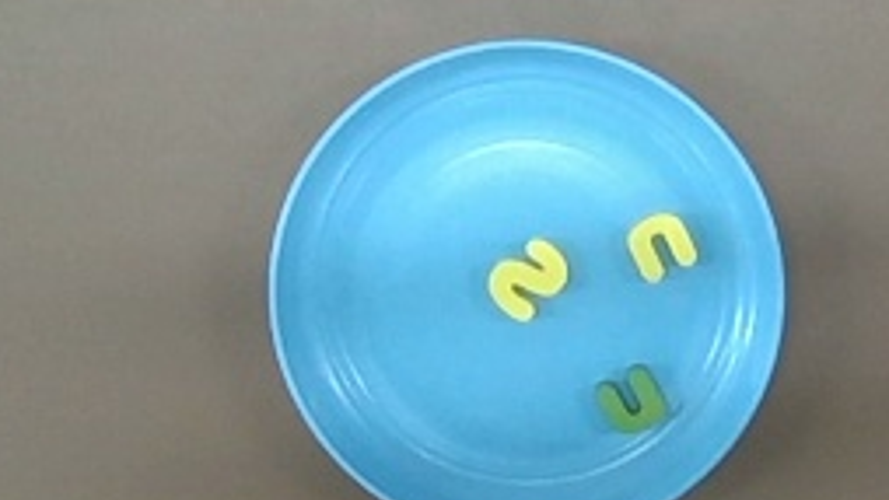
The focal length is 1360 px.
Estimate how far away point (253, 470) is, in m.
0.56
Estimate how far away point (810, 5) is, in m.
0.52
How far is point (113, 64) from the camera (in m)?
0.53
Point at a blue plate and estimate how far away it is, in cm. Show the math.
Pixel: (393, 393)
Edge pixels: (271, 291), (785, 291)
Span in pixels = 785 - 271 = 514 px
Actual span: about 19.8 cm
Distance = focal length * actual span / span in pixels = 1360 * 19.8 / 514 = 52.4 cm
